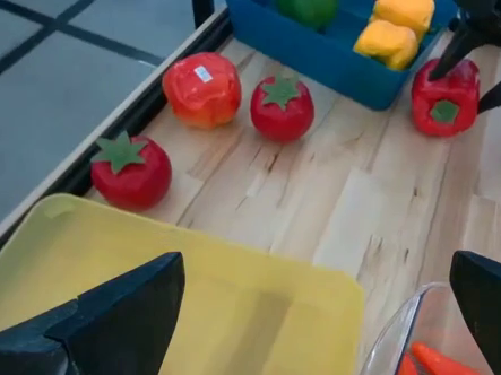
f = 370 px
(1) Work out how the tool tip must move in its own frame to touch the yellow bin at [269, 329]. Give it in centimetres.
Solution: Left by 2.3 centimetres / down by 14.6 centimetres / forward by 15.7 centimetres
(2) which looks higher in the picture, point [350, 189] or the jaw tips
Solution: Point [350, 189]
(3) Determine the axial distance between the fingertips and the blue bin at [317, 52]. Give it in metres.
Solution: Approximately 0.366 metres
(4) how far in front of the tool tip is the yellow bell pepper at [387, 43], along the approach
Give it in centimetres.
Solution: Approximately 35.5 centimetres
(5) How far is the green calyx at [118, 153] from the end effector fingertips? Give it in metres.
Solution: Approximately 0.256 metres
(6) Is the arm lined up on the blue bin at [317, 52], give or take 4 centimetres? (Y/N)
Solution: N
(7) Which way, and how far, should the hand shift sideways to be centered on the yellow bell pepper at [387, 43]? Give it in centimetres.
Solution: Right by 10.5 centimetres
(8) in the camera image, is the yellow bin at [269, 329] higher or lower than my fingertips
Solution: Lower
